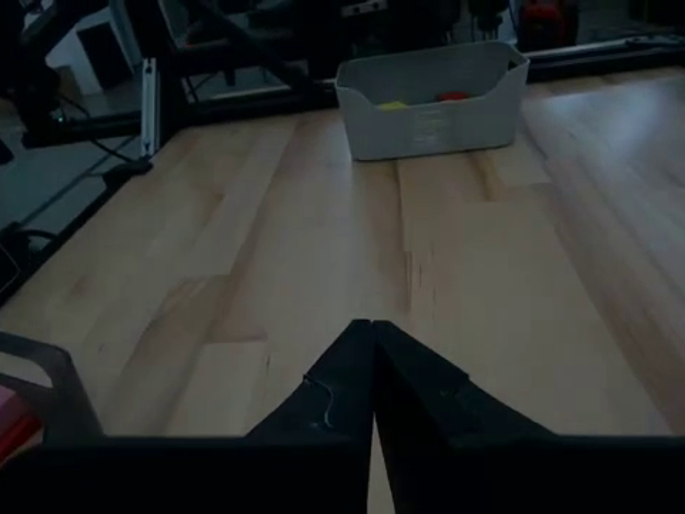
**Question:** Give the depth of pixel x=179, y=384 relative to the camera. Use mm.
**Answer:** I'd estimate 271 mm.

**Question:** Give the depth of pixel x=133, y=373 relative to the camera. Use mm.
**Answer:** I'd estimate 284 mm.

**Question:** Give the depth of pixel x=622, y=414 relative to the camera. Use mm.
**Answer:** I'd estimate 218 mm.

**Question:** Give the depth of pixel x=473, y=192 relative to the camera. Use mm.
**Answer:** I'd estimate 418 mm.

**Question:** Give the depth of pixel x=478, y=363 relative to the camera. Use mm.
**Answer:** I'd estimate 256 mm.

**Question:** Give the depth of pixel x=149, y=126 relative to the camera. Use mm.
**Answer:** I'd estimate 649 mm.

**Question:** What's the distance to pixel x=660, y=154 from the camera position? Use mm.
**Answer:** 428 mm, roughly.

